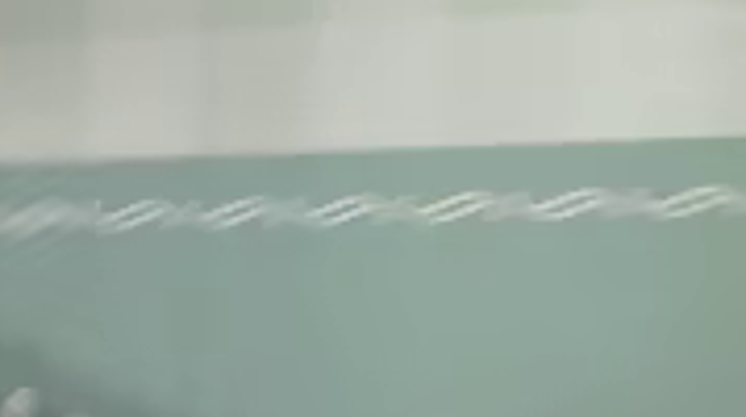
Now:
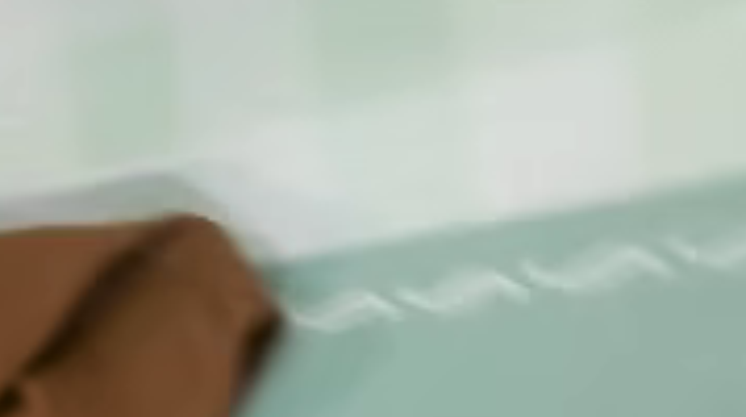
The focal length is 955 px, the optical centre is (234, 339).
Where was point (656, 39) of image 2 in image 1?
out of view
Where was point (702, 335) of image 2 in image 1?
out of view
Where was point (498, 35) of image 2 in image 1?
out of view
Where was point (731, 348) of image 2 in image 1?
out of view
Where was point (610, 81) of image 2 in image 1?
out of view
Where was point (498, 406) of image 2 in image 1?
[744, 340]
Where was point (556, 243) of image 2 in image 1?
out of view
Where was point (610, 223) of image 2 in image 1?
out of view
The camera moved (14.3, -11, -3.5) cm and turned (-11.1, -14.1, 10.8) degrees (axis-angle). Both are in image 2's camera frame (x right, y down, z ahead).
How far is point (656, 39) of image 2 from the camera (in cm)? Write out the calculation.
Match in image 1: out of view, so can't triangulate
Depth by eye ≈ 24.2 cm
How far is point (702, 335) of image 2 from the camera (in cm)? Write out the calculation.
Match in image 1: out of view, so can't triangulate
Depth by eye ≈ 25.5 cm
